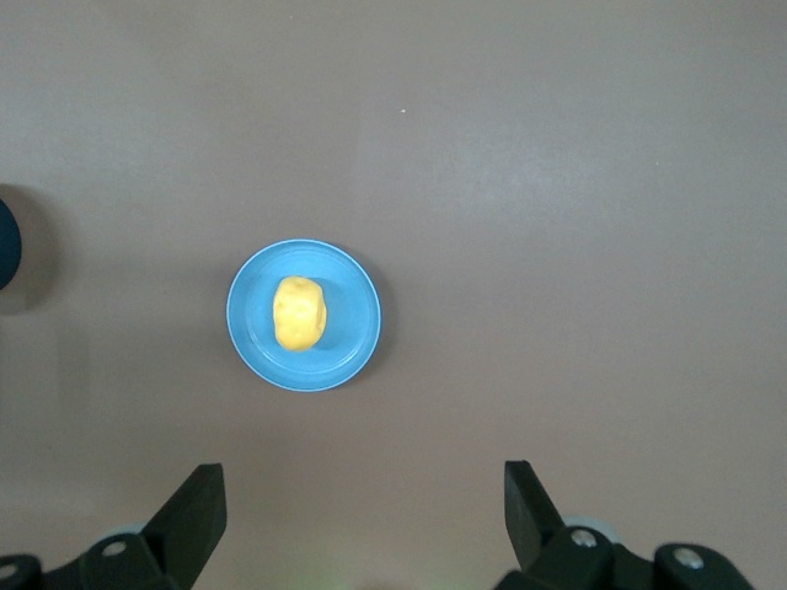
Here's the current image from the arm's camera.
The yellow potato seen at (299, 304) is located 16.3 in from the end effector's fingertips.
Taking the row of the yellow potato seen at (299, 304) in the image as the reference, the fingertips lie below it.
